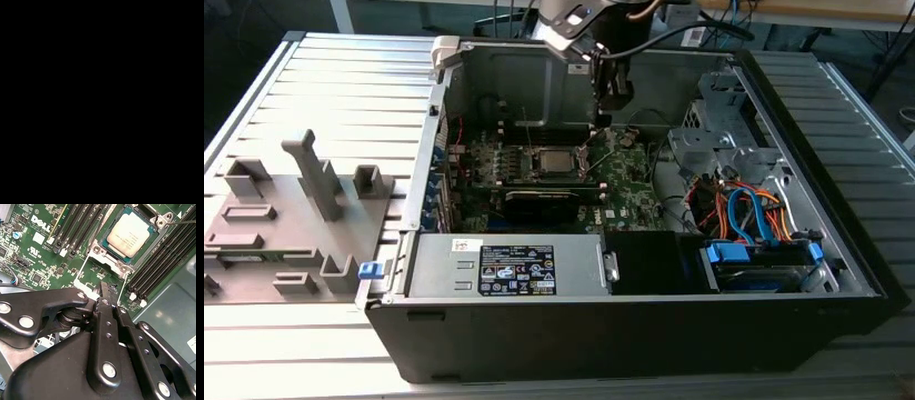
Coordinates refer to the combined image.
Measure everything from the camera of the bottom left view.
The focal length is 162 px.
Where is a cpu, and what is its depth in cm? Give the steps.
Location: (130, 232)
Edge pixels: (114, 224), (141, 246)
Size in pixels = √((141 − 114)² + (246 − 224)²) = 35 px
Physical size ≈ 4.6 cm
Distance from the camera = focal length × physical size / size in pixels = 162 × 4.6 / 35 = 21.3 cm
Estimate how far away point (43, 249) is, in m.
0.221
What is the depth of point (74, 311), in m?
0.109
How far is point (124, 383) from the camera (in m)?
0.067
